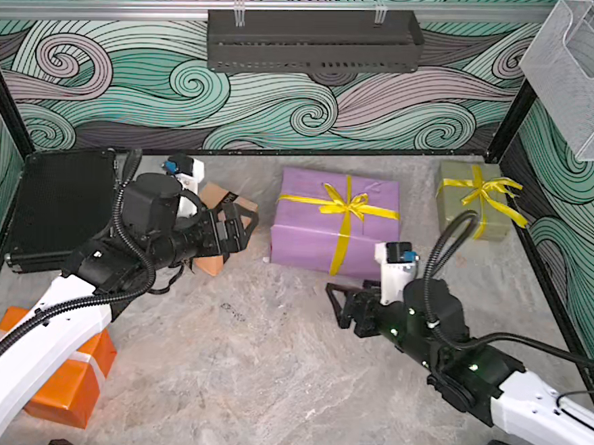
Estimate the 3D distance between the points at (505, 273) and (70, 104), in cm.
103.6
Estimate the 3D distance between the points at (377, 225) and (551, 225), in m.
0.440
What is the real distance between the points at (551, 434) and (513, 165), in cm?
83.2
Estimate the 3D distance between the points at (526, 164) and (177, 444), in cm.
98.2
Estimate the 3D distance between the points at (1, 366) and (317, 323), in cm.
62.7
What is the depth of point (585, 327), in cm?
96.4
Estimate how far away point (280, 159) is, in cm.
122.5
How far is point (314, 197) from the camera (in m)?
0.990
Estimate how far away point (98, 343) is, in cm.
81.4
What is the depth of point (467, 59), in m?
1.081
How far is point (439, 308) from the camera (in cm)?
59.7
